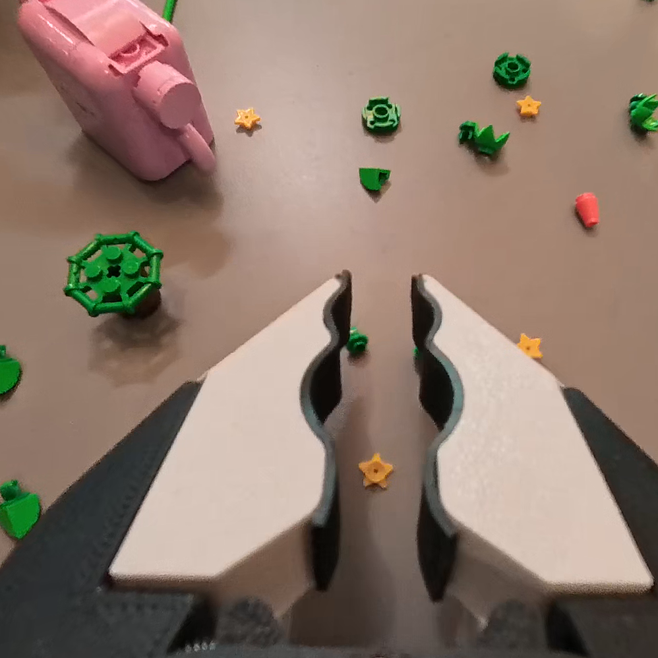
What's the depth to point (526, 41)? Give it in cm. 23.2 cm
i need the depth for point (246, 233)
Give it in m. 0.198 m
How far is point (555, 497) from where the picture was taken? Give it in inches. 2.8 in
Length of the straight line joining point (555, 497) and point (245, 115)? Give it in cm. 19.2 cm
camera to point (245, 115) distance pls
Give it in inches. 8.5 in
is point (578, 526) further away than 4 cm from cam Yes
